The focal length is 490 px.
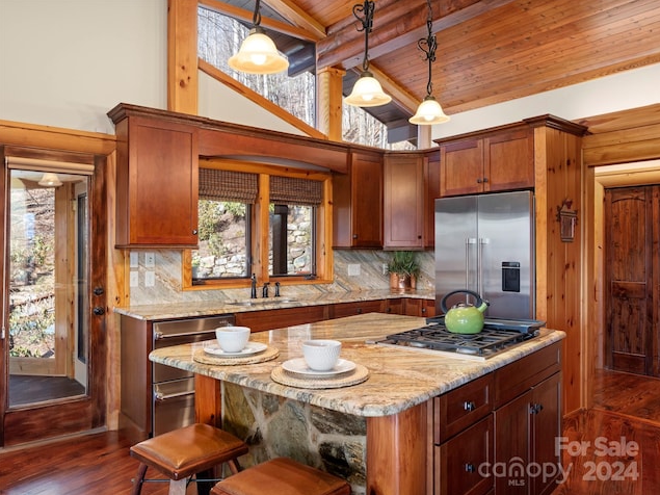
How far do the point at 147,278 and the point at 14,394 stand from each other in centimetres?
118

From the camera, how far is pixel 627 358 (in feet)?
17.7

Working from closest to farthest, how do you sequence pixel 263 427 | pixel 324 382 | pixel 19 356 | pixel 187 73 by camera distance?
pixel 324 382
pixel 263 427
pixel 19 356
pixel 187 73

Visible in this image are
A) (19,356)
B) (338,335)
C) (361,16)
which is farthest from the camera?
(361,16)

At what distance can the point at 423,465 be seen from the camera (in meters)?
1.57

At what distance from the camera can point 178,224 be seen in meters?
3.72

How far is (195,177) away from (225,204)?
681 mm

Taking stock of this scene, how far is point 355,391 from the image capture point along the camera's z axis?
4.74 feet

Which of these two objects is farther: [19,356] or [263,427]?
[19,356]

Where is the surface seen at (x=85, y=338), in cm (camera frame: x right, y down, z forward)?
(-183, 68, 365)

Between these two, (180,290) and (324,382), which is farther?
(180,290)

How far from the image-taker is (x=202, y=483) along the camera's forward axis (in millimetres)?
2044

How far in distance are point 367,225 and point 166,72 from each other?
7.77ft

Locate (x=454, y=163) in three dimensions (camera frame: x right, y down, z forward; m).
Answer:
(1.13, -0.76, 4.41)

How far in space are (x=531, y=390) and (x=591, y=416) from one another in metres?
2.23

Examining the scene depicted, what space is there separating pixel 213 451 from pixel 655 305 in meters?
5.17

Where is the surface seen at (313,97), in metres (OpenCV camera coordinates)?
(-0.18, -1.61, 5.22)

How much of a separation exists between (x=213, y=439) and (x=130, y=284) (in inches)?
93.6

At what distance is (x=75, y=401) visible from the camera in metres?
3.56

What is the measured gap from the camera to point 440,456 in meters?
1.59

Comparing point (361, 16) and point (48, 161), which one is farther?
point (361, 16)

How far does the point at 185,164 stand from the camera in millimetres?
3750

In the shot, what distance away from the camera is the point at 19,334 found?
3412 millimetres
